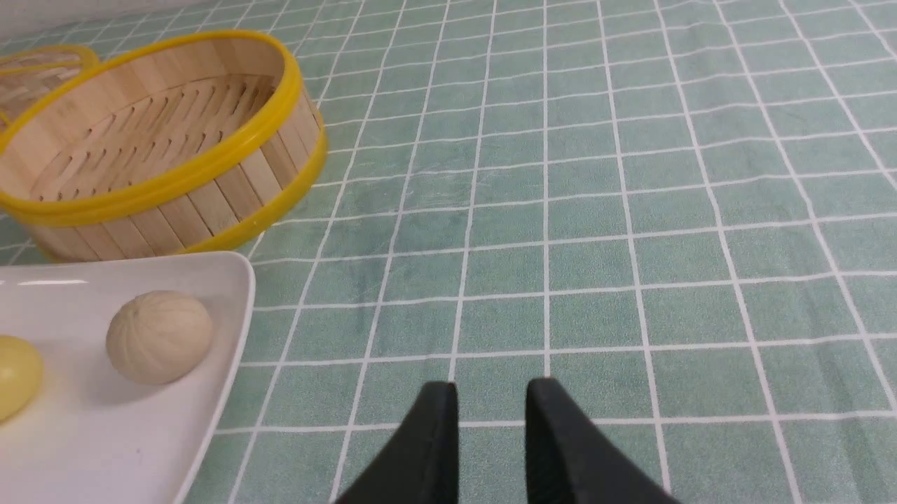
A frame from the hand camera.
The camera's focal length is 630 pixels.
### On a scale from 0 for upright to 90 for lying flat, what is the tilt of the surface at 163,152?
88°

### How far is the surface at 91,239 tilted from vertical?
1°

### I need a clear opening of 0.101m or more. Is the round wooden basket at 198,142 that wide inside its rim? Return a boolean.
true

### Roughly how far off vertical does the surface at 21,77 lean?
78°

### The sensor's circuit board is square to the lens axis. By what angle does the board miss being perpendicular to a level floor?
43°

